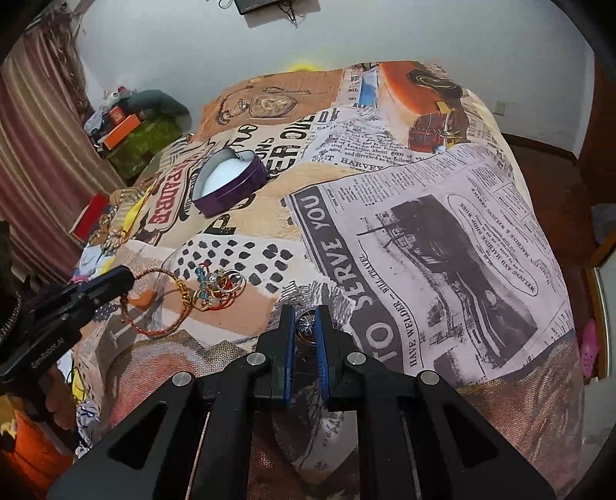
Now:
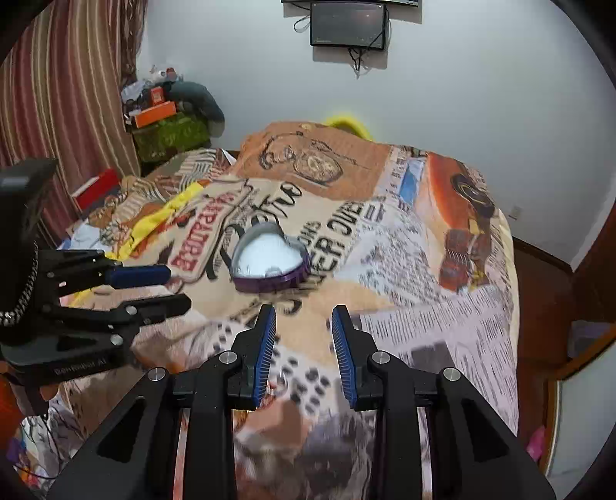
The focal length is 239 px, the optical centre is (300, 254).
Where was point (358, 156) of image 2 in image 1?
[311, 86]
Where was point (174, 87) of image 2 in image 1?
[131, 101]
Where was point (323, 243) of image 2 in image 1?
[278, 150]
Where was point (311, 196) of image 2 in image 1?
[268, 127]
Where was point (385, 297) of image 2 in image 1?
[345, 166]
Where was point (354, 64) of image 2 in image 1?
[288, 17]
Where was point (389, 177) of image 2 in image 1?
[346, 93]
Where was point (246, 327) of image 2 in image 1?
[205, 233]
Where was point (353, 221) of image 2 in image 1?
[307, 127]
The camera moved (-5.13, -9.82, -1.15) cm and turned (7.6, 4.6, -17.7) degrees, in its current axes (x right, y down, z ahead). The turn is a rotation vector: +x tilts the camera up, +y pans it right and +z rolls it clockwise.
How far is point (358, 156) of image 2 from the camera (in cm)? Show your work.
In image 1: (311, 86)
Lens distortion: too large to triangulate
Estimated depth ≈ 65.3 cm
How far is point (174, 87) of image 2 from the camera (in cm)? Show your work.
In image 1: (131, 101)
Lens distortion: too large to triangulate
Estimated depth ≈ 110.3 cm
